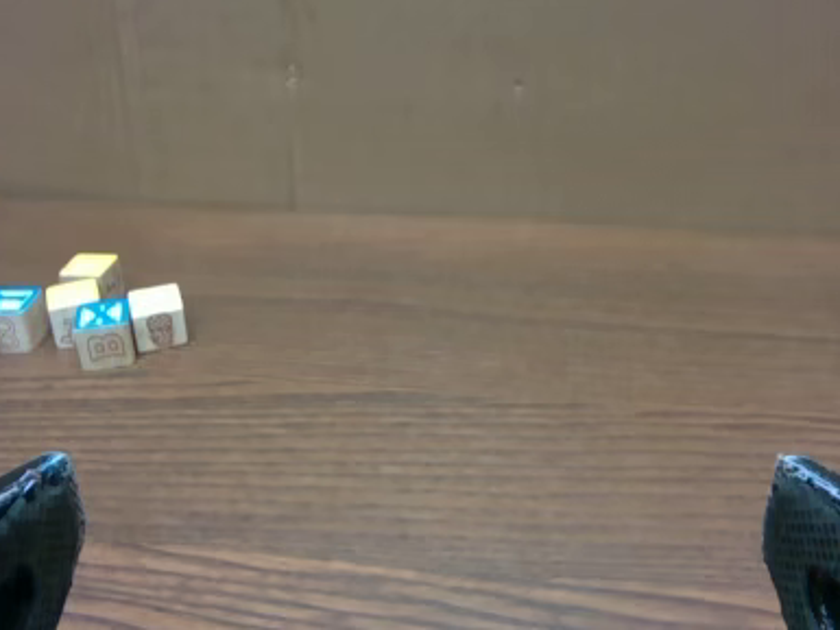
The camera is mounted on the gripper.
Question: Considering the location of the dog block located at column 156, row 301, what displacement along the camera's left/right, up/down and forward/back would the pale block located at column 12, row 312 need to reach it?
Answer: 8.2cm right, then 0.5cm up, then 1.5cm forward

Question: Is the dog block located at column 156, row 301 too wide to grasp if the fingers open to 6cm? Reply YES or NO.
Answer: NO

